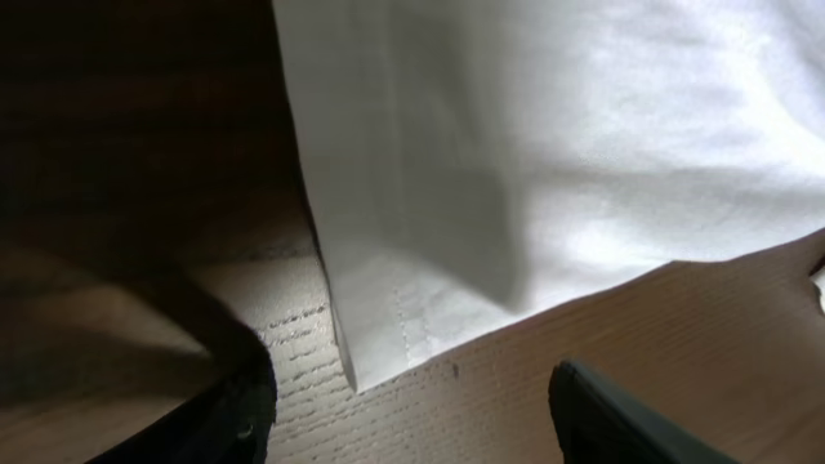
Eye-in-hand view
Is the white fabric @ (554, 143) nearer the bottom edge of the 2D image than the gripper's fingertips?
No.
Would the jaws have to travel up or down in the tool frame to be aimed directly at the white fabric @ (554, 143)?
Up.
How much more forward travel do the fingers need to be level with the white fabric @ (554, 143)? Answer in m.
Around 0.026 metres.
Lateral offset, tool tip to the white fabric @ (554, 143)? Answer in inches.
1.3 inches right.
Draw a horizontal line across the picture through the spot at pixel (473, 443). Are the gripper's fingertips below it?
No.
